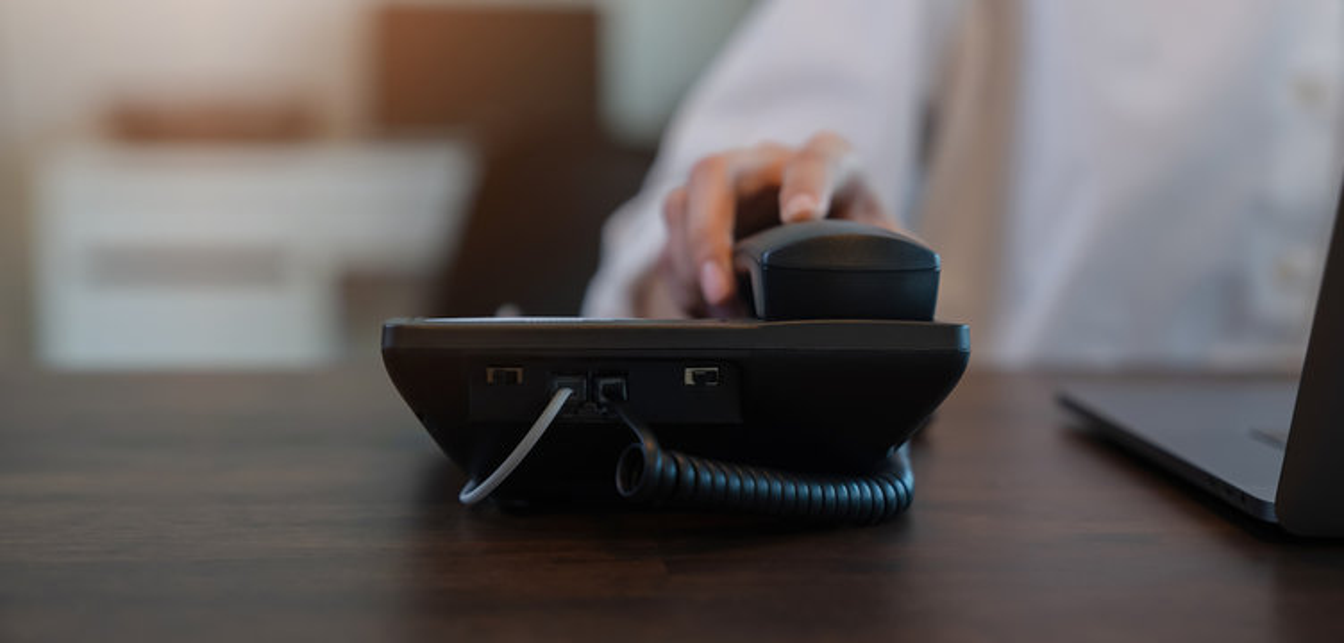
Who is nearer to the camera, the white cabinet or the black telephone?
the black telephone
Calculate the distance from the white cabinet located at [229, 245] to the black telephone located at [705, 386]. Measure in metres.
1.92 m
